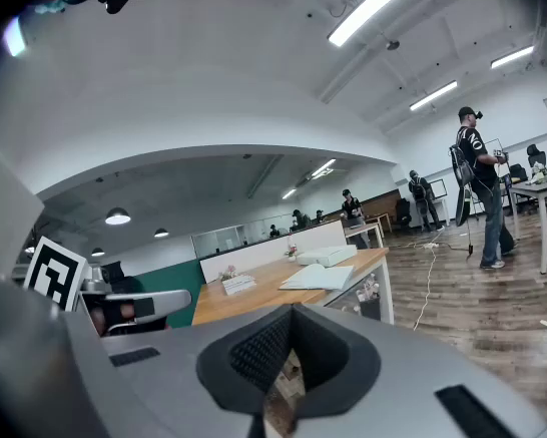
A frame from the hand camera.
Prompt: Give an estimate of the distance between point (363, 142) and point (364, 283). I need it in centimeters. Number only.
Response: 308.8

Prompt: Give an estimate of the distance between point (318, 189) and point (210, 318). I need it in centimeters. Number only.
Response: 542.2

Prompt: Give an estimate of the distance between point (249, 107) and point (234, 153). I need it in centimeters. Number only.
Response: 76.4

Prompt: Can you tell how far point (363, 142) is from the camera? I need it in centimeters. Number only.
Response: 286.2

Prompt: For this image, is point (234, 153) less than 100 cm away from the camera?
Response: no

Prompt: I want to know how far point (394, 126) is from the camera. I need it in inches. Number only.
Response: 125.3

